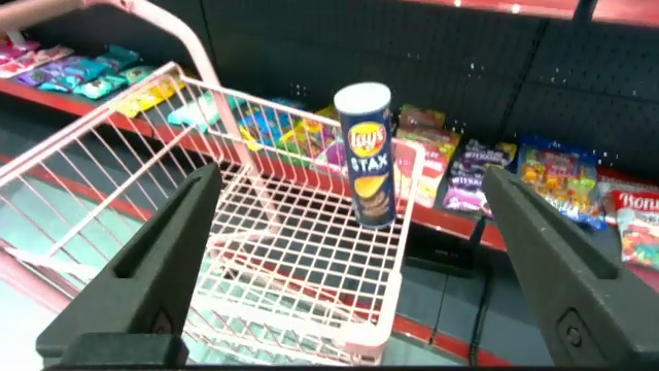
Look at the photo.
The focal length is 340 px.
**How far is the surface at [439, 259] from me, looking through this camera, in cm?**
101.9 centimetres.

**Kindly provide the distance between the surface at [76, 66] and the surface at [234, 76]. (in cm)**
58.2 centimetres.

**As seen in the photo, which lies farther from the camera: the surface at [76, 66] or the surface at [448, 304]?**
The surface at [76, 66].

